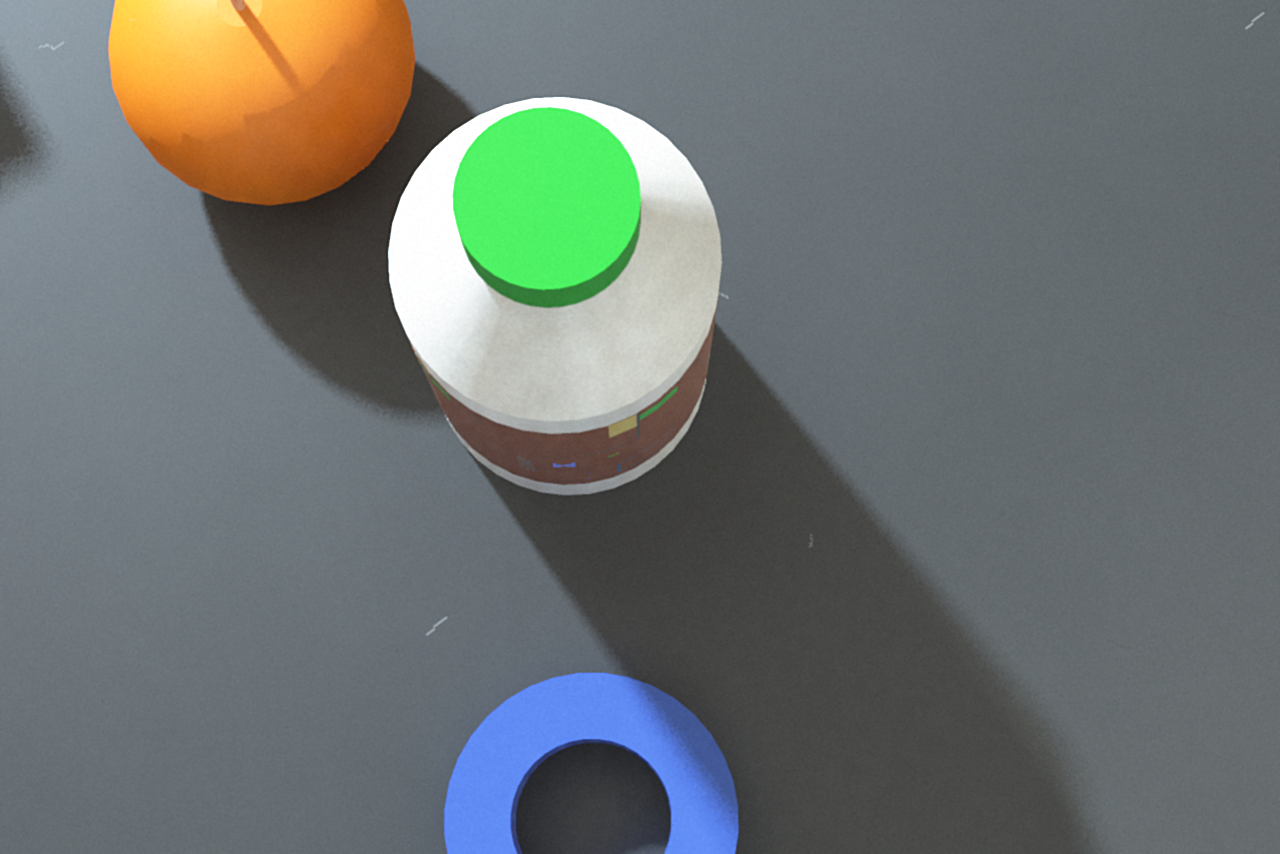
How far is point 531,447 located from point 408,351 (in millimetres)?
72

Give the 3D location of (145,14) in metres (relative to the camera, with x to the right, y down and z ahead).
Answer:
(-0.096, -0.080, 0.446)

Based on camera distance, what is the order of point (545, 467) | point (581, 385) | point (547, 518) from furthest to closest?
1. point (547, 518)
2. point (545, 467)
3. point (581, 385)

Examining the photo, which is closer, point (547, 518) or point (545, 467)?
point (545, 467)

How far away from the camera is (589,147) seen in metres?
0.36

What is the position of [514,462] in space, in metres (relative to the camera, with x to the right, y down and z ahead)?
(-0.025, 0.007, 0.450)

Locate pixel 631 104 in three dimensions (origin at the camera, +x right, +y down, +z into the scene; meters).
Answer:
(-0.002, -0.070, 0.497)

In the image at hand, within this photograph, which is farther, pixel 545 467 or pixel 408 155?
pixel 408 155

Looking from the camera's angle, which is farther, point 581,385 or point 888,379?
point 888,379

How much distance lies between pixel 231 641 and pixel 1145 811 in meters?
0.19

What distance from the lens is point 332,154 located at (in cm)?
45.5

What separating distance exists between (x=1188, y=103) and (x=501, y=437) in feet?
0.58

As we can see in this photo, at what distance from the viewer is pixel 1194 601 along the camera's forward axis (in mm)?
478

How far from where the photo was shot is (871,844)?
0.47 meters

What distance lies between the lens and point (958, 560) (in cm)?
47.9

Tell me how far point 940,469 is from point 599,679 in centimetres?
8.7

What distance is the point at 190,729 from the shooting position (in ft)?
1.55

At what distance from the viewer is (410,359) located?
0.49 m

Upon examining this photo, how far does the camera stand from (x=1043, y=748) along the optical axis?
47.2 centimetres

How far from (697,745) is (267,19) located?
0.17 m

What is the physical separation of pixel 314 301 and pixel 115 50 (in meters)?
0.07

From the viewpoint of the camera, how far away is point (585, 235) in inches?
14.21

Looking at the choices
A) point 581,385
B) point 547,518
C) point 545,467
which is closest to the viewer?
point 581,385
